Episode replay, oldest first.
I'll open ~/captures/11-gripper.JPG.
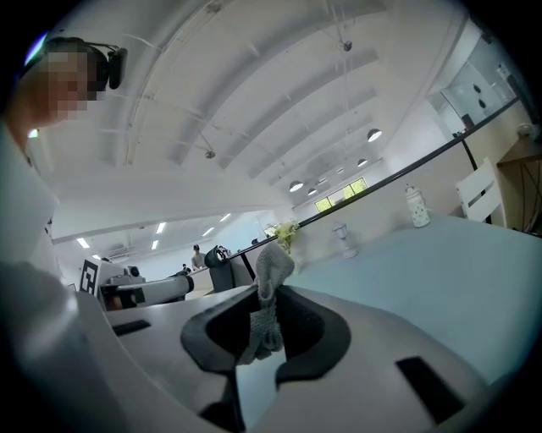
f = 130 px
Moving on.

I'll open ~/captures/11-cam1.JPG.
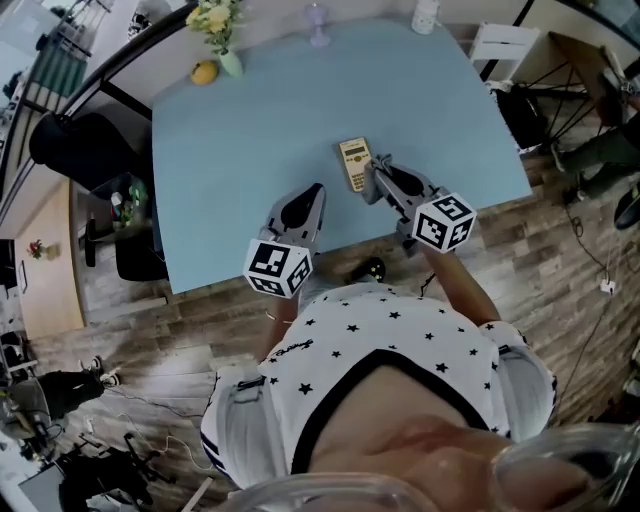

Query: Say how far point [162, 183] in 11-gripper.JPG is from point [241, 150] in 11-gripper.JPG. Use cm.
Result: 225 centimetres
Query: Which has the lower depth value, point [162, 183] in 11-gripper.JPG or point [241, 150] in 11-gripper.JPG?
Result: Point [162, 183] in 11-gripper.JPG
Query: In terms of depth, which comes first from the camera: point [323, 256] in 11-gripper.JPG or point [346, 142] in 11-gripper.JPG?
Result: Point [323, 256] in 11-gripper.JPG
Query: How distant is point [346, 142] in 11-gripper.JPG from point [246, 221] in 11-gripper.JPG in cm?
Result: 584 centimetres
